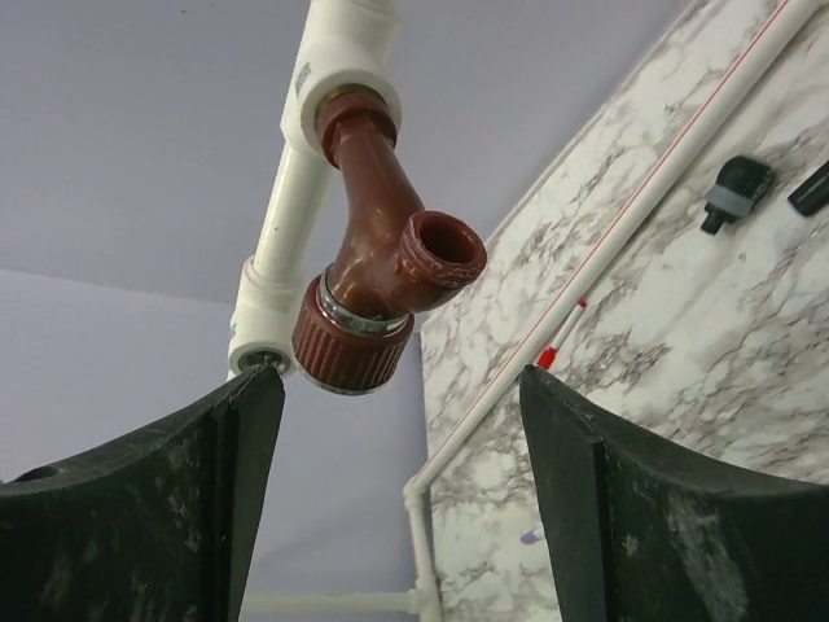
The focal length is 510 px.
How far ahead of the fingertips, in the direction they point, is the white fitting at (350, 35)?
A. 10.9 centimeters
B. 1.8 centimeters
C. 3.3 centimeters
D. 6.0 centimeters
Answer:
A
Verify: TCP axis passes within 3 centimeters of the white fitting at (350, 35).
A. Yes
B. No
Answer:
B
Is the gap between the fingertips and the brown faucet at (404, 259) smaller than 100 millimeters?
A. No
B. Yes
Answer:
B
